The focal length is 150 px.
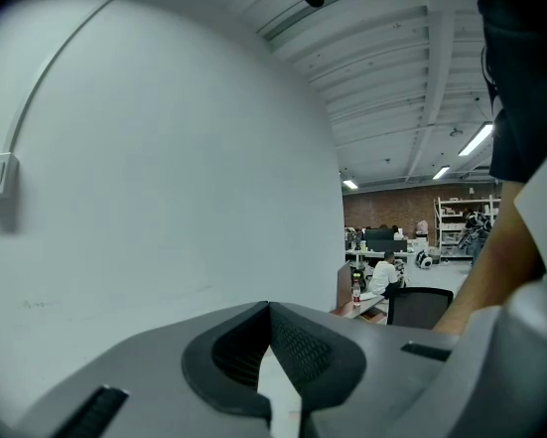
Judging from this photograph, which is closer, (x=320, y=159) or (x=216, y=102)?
(x=216, y=102)

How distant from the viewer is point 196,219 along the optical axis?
1.266ft

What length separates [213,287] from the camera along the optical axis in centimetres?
40.0

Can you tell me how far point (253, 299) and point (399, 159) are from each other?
4.58 meters

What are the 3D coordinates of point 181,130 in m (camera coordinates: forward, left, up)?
(0.362, 0.263, 0.260)

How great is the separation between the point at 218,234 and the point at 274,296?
0.37 m

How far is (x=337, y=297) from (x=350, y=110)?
2.31m

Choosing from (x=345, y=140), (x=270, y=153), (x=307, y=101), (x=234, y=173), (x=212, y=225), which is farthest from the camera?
(x=345, y=140)

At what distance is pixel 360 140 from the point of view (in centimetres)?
241.6

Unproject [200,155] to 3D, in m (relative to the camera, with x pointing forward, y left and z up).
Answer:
(0.407, 0.217, 0.193)

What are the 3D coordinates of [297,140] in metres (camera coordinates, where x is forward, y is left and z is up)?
(0.879, -0.148, 0.488)

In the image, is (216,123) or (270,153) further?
(270,153)

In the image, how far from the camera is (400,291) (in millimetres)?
839

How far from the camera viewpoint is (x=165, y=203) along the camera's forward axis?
326 mm

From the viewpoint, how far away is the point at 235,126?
0.52m

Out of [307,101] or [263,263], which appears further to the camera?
[307,101]

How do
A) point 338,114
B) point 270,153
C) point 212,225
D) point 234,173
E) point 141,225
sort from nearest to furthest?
point 141,225
point 212,225
point 234,173
point 270,153
point 338,114

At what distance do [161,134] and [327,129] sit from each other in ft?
5.17

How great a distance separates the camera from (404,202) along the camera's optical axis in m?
4.49

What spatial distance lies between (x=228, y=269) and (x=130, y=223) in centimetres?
30.2

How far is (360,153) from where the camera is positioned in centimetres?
296.9

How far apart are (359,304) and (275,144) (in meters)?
1.45

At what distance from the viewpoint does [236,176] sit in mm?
507
